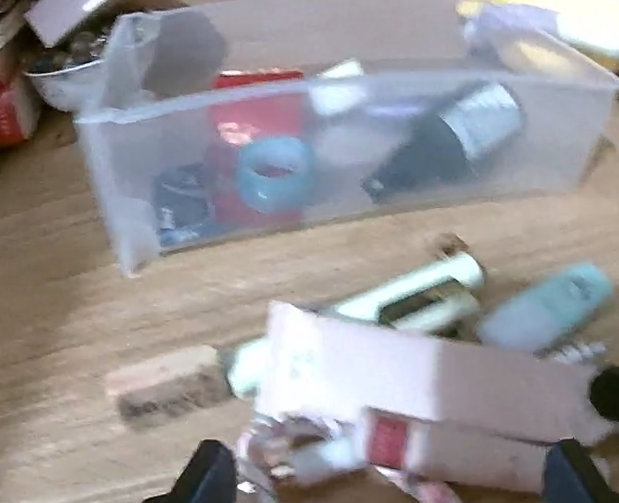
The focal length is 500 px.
Operator: Please compare pixel column 89, row 245 and pixel column 178, row 385 and say which is nearer to the camera.
[A] pixel column 89, row 245
[B] pixel column 178, row 385
Robot: B
Operator: How much more remote from the camera is pixel column 349, row 218 than pixel column 614, row 480?
[A] 4.3 in
[B] 2.1 in
[C] 8.8 in
[D] 1.0 in
Robot: A
Operator: how far away is pixel column 6, row 119 from pixel column 349, row 218
[A] 51.0 in
[B] 29.3 in
[C] 9.7 in
[D] 16.9 in
Robot: C
Operator: How far from the camera would you say pixel column 353, row 249 is?
[A] 8.9 in
[B] 17.0 in
Robot: A
Operator: Distance from camera: which is greater, pixel column 6, row 119 or pixel column 143, row 489?
[A] pixel column 143, row 489
[B] pixel column 6, row 119
Robot: B
